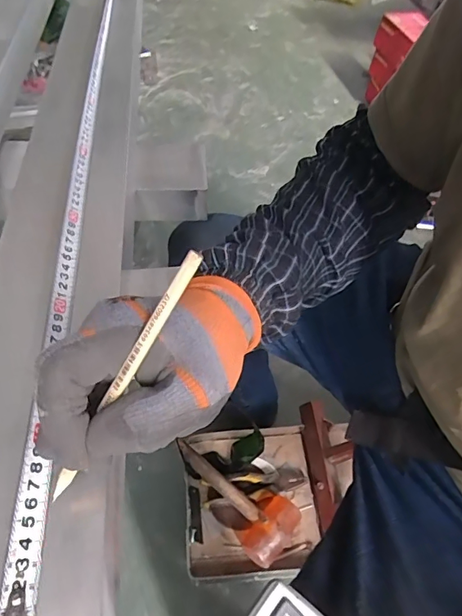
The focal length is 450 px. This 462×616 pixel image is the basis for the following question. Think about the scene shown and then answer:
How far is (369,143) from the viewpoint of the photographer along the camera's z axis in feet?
1.208

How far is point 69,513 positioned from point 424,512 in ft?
1.035

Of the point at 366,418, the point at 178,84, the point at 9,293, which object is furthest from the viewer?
the point at 178,84

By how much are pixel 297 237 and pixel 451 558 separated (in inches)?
11.78

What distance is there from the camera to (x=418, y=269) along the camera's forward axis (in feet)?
1.650

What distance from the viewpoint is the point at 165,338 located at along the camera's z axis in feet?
0.769

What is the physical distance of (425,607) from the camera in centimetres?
34.3

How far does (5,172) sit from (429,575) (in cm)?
59.8

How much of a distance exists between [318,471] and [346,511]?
399mm

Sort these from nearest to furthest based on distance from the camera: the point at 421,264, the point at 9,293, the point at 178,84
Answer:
the point at 9,293 → the point at 421,264 → the point at 178,84

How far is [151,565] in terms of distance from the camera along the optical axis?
0.811 meters

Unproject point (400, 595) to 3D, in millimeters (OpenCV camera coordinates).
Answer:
(133, 226, 351)

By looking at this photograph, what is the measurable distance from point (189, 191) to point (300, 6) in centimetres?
244.0

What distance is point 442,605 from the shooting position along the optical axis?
34.4cm

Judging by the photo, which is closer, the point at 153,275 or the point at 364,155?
the point at 364,155

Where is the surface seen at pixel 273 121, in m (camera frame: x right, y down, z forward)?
(0.162, -0.717, 1.743)

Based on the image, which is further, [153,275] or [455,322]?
[153,275]

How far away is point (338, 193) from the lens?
362mm

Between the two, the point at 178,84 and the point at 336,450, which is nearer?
the point at 336,450

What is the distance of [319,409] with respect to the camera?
2.881ft

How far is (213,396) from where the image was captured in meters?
0.236

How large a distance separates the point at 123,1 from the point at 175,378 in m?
0.743

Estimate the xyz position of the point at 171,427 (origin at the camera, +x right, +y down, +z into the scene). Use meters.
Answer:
(-0.029, 0.058, 0.219)
